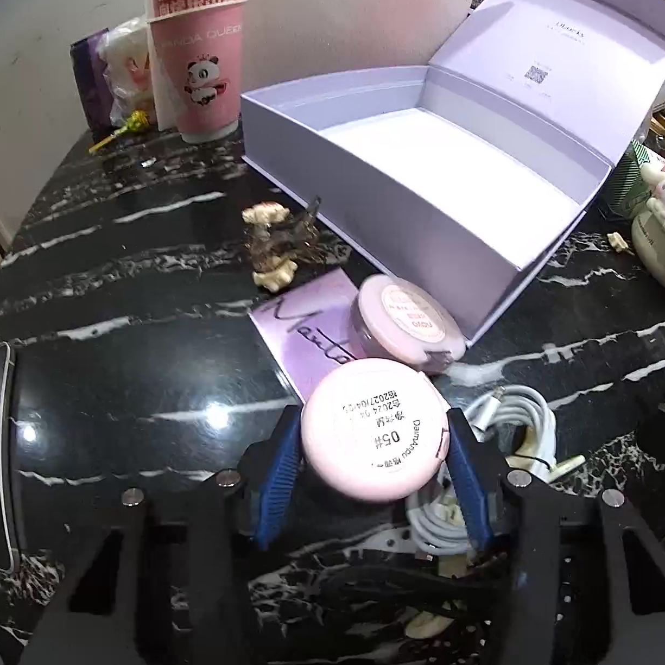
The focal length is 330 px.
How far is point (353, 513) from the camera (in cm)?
12.0
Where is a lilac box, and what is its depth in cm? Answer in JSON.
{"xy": [454, 169], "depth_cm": 25.2}
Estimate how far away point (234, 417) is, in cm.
13.4
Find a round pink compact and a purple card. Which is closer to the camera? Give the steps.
Round pink compact: at (375, 436), depth ≈ 9.9 cm
Purple card: at (303, 326), depth ≈ 14.3 cm
Compare the depths: 9.9 < 14.3
Answer: round pink compact
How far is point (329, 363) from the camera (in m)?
0.135
